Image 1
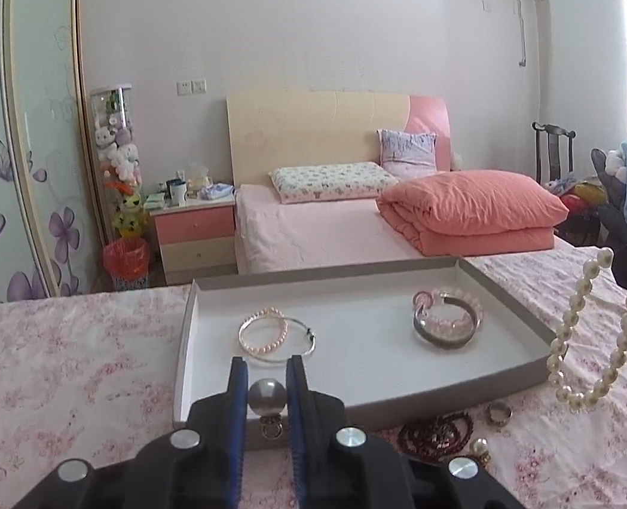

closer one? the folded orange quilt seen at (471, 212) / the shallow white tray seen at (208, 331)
the shallow white tray
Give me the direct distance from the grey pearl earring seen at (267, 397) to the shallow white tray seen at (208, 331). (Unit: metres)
0.250 m
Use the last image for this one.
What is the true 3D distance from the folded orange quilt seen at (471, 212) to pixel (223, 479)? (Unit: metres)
1.299 m
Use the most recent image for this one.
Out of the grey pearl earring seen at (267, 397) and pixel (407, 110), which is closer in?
the grey pearl earring seen at (267, 397)
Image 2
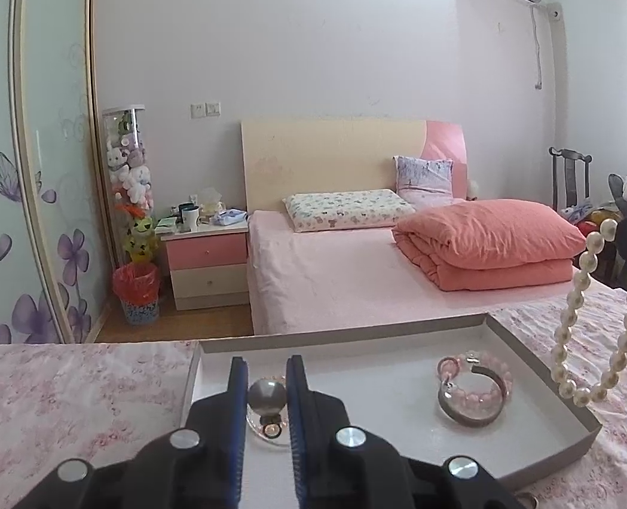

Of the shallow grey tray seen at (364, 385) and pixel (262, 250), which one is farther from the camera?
pixel (262, 250)
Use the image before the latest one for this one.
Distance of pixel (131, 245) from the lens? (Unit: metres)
1.888 m
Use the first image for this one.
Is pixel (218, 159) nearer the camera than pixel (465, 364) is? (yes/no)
no
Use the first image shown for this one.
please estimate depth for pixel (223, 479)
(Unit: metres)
0.061 m
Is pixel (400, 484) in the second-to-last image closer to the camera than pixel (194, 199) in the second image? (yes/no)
yes
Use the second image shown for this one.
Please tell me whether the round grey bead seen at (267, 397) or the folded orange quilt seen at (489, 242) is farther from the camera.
the folded orange quilt
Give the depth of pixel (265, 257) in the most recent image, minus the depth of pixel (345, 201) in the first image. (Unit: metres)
-0.360 m
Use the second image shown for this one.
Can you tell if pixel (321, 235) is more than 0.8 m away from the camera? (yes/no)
yes
